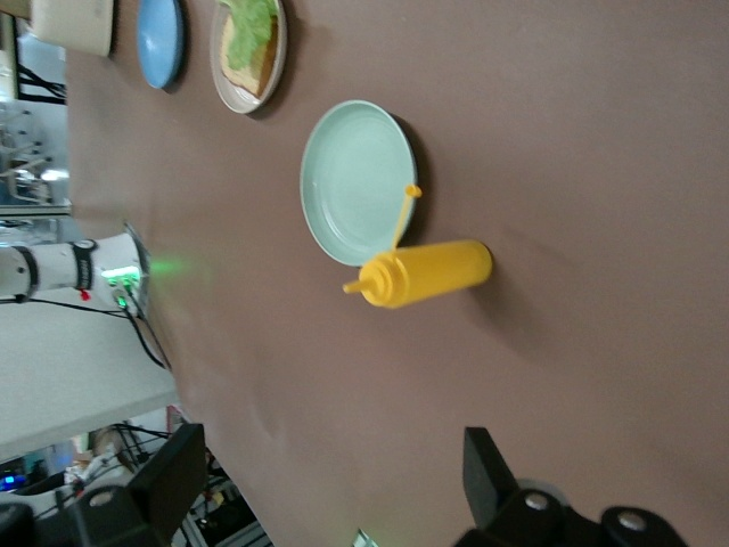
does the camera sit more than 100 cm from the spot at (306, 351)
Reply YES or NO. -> NO
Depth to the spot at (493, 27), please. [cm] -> 41.6 cm
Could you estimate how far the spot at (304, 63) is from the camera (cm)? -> 61.2 cm
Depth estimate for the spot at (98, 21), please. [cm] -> 105.6 cm
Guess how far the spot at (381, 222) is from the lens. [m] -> 0.540 m
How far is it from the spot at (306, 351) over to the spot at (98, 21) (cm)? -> 99.1 cm
